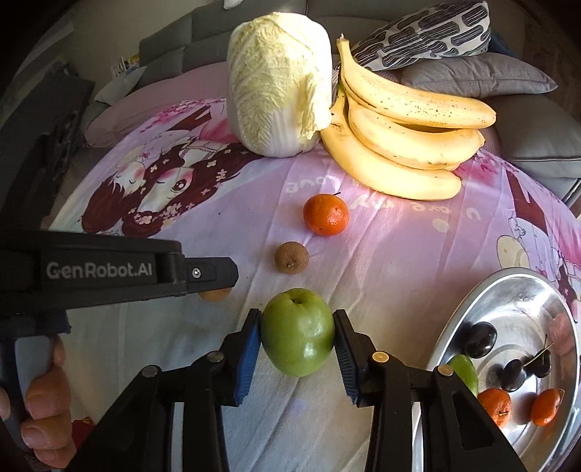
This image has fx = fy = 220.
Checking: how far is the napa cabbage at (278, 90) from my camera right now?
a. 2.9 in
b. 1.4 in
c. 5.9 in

c

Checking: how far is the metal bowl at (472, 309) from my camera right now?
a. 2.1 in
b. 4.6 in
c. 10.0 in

b

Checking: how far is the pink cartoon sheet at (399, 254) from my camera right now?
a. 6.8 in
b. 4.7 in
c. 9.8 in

a

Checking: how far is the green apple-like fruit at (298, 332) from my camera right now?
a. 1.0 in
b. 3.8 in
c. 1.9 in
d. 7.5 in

b

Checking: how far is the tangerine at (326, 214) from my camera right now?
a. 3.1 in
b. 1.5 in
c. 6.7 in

c

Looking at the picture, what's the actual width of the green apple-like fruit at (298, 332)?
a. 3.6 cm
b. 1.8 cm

a

